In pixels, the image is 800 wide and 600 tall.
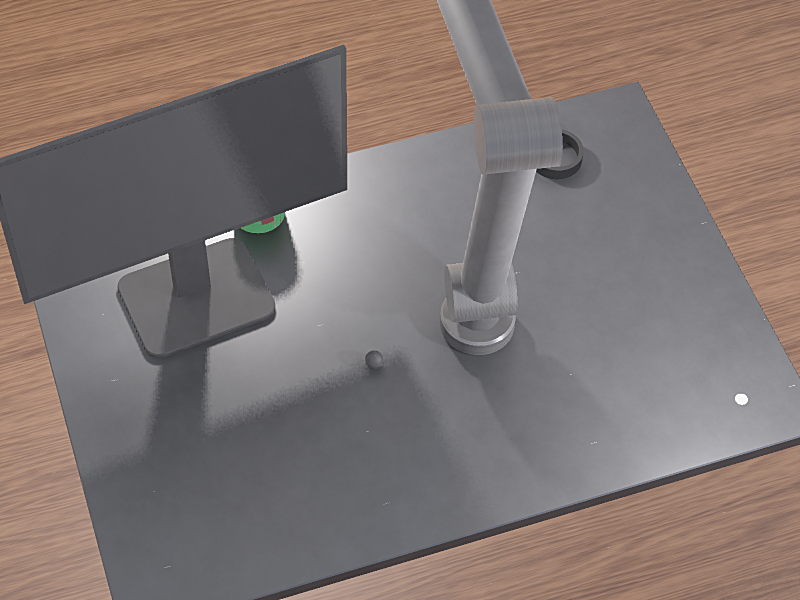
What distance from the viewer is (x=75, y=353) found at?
272.2cm

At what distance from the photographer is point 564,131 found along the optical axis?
2.965 m

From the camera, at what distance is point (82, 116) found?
4.141 metres

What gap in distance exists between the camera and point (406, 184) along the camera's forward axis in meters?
2.925

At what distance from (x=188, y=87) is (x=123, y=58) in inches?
7.41

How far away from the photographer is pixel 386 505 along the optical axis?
2.582m

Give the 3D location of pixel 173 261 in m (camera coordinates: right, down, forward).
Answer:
(-0.350, -0.060, 2.692)

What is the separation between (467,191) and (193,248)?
0.501 metres

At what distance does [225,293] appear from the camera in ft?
9.121

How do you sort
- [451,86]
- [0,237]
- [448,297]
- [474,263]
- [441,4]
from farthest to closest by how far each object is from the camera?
[451,86] → [0,237] → [448,297] → [474,263] → [441,4]

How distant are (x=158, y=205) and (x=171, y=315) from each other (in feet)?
0.855

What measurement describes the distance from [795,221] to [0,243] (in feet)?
5.953

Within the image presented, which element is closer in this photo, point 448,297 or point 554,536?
point 448,297

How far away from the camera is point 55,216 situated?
2.468 m

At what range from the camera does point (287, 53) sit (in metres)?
4.267

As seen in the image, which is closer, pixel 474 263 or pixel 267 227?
pixel 474 263

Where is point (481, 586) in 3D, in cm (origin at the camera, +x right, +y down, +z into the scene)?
(16.3, 57.2, 347.2)

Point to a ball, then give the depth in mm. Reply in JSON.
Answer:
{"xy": [374, 359], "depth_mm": 2694}
